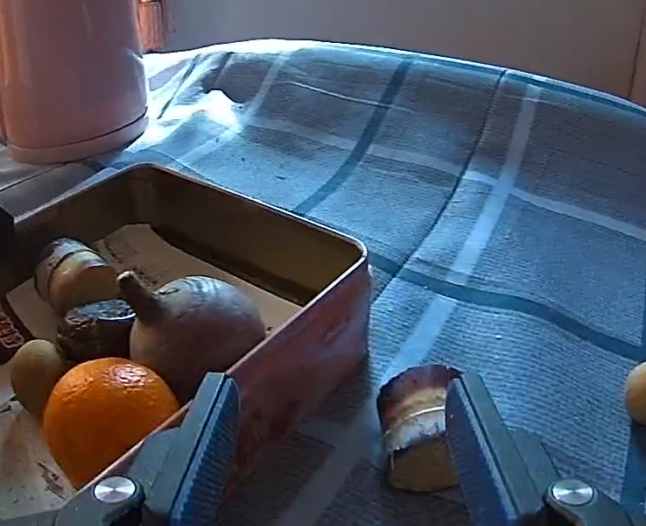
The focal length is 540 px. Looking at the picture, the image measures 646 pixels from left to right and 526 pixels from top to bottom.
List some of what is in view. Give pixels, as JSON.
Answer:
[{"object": "tin", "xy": [333, 258]}]

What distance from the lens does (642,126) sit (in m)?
0.319

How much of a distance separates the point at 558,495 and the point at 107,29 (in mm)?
430

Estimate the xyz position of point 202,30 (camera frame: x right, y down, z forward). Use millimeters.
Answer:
(-272, -516, 1101)

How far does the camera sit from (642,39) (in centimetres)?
186.0

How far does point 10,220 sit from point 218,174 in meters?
0.226

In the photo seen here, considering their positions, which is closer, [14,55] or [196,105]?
[14,55]

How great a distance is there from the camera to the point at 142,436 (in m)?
0.145

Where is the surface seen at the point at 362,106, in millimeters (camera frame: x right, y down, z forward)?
(30, -117, 391)

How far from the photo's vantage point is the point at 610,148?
322 mm

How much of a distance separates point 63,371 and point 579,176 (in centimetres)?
31.6

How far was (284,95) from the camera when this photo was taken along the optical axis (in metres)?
0.413

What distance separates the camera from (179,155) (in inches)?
14.93

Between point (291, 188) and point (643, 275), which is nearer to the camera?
point (643, 275)

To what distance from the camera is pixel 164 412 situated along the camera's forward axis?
0.152m

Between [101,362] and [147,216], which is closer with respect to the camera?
[101,362]

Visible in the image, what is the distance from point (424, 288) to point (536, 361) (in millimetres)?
69

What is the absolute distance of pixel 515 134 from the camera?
34.8cm
